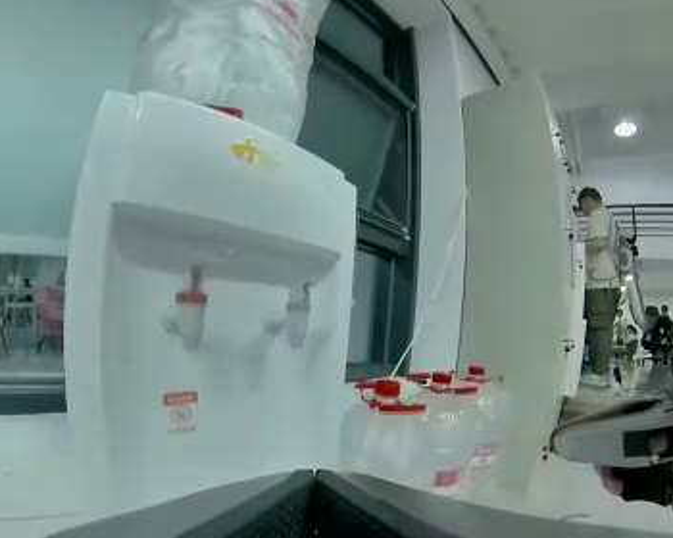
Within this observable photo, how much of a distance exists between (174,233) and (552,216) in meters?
1.323

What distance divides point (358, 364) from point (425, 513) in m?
1.413

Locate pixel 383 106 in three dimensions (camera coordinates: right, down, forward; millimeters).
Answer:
(268, -908, 1570)

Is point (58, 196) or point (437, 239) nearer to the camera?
point (58, 196)

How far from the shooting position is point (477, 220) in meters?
1.291

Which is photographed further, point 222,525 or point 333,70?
point 333,70

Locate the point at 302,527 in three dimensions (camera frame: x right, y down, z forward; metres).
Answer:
(-0.010, 0.092, 0.078)

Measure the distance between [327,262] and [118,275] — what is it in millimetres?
222

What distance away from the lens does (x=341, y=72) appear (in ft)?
4.410

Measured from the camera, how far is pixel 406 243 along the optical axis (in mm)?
1496

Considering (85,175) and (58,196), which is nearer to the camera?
(85,175)

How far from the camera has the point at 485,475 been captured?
86.9cm

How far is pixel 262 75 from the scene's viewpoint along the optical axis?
12.73 inches

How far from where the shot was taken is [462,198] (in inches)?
53.31

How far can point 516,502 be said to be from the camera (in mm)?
819

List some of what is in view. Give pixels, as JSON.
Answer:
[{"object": "inverted bottle", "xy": [239, 14]}]

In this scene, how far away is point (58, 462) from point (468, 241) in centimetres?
154.2

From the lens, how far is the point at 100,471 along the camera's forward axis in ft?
0.489
